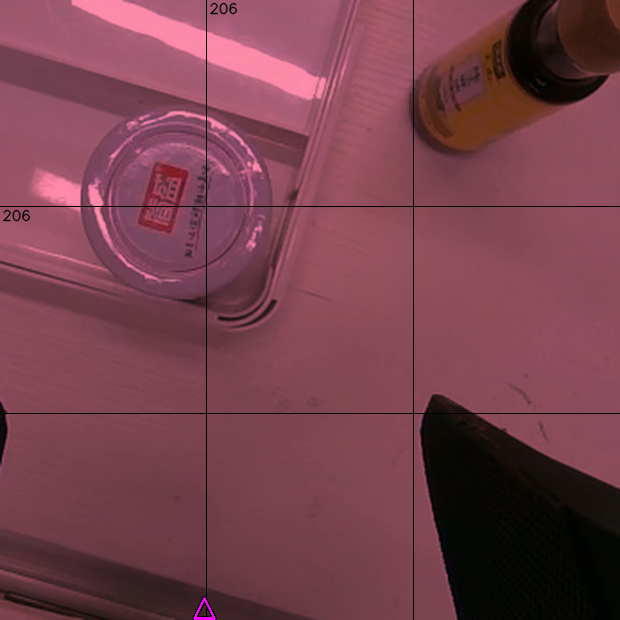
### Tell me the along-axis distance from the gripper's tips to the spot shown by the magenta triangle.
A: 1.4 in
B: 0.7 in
A

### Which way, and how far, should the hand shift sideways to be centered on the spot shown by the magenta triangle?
left by 0.5 in

